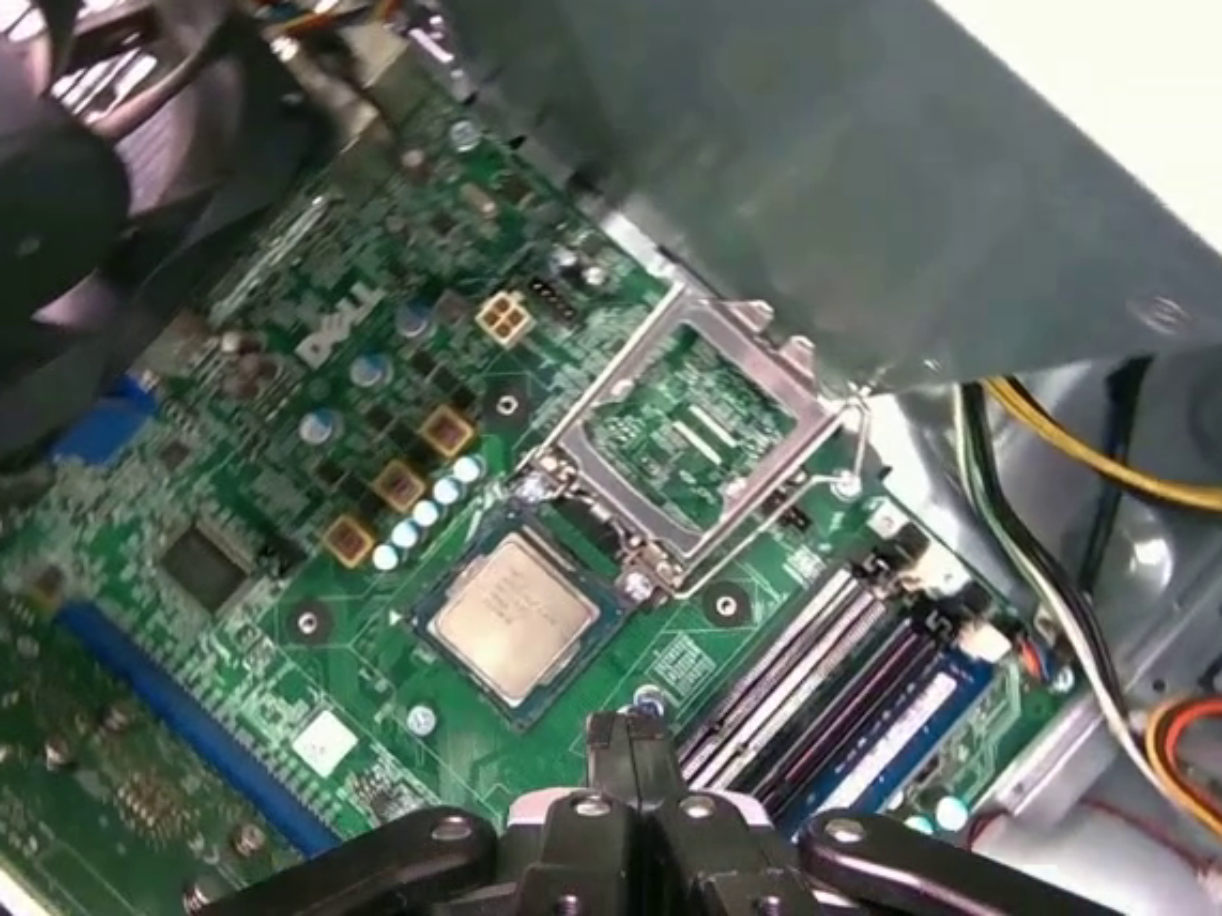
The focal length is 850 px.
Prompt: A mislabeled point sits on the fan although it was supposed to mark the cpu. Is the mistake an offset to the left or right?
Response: left

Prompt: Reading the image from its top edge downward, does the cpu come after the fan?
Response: yes

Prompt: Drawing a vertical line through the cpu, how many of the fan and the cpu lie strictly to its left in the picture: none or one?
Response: one

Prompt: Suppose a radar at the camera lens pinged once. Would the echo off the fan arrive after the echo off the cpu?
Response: no

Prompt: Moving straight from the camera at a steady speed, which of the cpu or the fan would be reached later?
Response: the cpu

